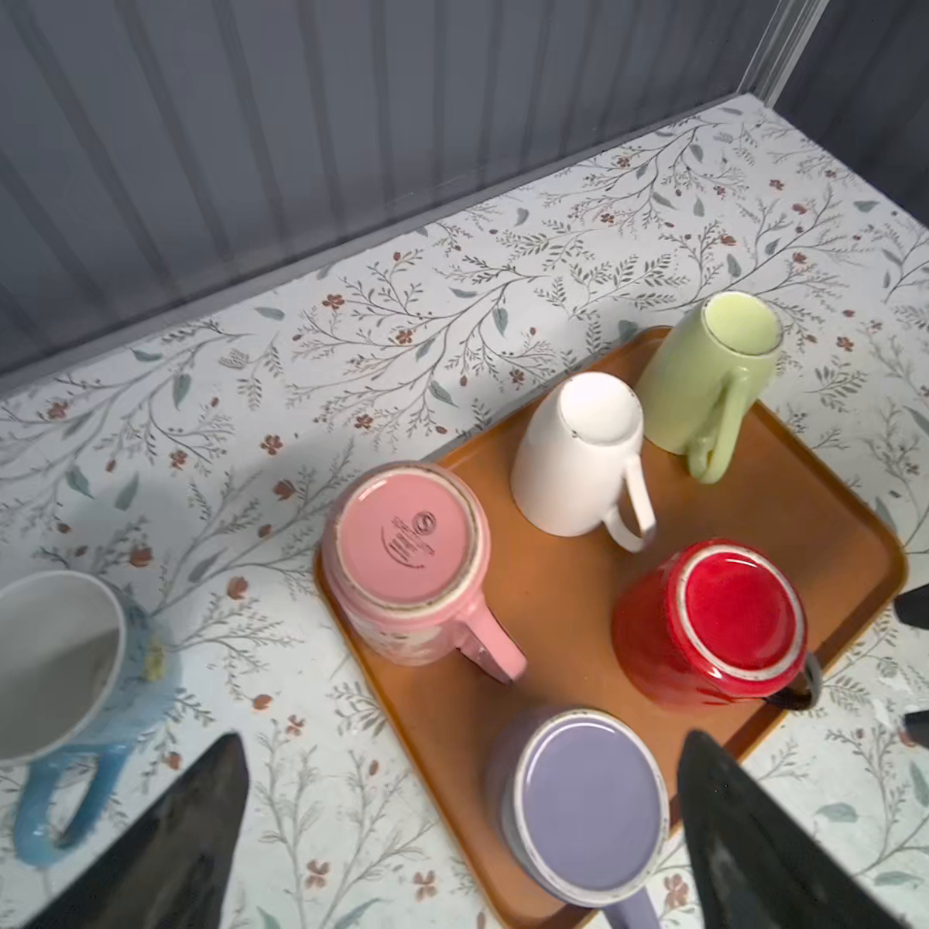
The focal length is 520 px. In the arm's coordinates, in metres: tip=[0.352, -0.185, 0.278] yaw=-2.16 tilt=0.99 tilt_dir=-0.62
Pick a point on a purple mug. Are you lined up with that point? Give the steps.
Purple mug: at (588, 795)
Going straight down, the gripper lands at: (442, 773)
Error right in the image ≈ 0.068 m
Error up in the image ≈ -0.010 m
Image right, in the arm's axes = (cos(yaw), sin(yaw)) = (cos(-2.16), sin(-2.16)) = (-0.556, -0.831)
Image up, in the arm's axes = (-sin(yaw), cos(yaw)) = (0.831, -0.556)
Move = error right × image right + error up × image up = 0.068 × (-0.556, -0.831) + (-0.010) × (0.831, -0.556) = (-0.046, -0.051) m
Goal = tip + move = (0.352, -0.185) + (-0.046, -0.051) = (0.306, -0.236) m
Length of the move = √((-0.046)² + (-0.051)²) = 0.069 m
Lined up (within 0.02 m)? 0.069 ≥ 0.02, so no
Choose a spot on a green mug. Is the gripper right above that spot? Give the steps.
Green mug: at (708, 369)
Going straight down, the gripper lands at: (442, 773)
Error right in the image ≈ 0.177 m
Error up in the image ≈ 0.224 m
Image right, in the arm's axes = (cos(yaw), sin(yaw)) = (cos(-2.16), sin(-2.16)) = (-0.556, -0.831)
Image up, in the arm's axes = (-sin(yaw), cos(yaw)) = (0.831, -0.556)
Move = error right × image right + error up × image up = 0.177 × (-0.556, -0.831) + 0.224 × (0.831, -0.556) = (0.088, -0.272) m
Goal = tip + move = (0.352, -0.185) + (0.088, -0.272) = (0.440, -0.457) m
Length of the move = √(0.088² + (-0.272)²) = 0.286 m
Lined up (within 0.02 m)? 0.286 ≥ 0.02, so no
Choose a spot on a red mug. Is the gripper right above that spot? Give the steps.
Red mug: at (708, 629)
Going straight down, the gripper lands at: (442, 773)
Error right in the image ≈ 0.142 m
Error up in the image ≈ 0.063 m
Image right, in the arm's axes = (cos(yaw), sin(yaw)) = (cos(-2.16), sin(-2.16)) = (-0.556, -0.831)
Image up, in the arm's axes = (-sin(yaw), cos(yaw)) = (0.831, -0.556)
Move = error right × image right + error up × image up = 0.142 × (-0.556, -0.831) + 0.063 × (0.831, -0.556) = (-0.027, -0.153) m
Goal = tip + move = (0.352, -0.185) + (-0.027, -0.153) = (0.325, -0.338) m
Length of the move = √((-0.027)² + (-0.153)²) = 0.155 m
Lined up (within 0.02 m)? 0.155 ≥ 0.02, so no
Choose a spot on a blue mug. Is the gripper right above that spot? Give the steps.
Blue mug: at (39, 667)
Going straight down, the gripper lands at: (442, 773)
Error right in the image ≈ -0.230 m
Error up in the image ≈ 0.049 m
Image right, in the arm's axes = (cos(yaw), sin(yaw)) = (cos(-2.16), sin(-2.16)) = (-0.556, -0.831)
Image up, in the arm's axes = (-sin(yaw), cos(yaw)) = (0.831, -0.556)
Move = error right × image right + error up × image up = -0.230 × (-0.556, -0.831) + 0.049 × (0.831, -0.556) = (0.169, 0.164) m
Goal = tip + move = (0.352, -0.185) + (0.169, 0.164) = (0.521, -0.021) m
Length of the move = √(0.169² + 0.164²) = 0.235 m
Lined up (within 0.02 m)? 0.235 ≥ 0.02, so no
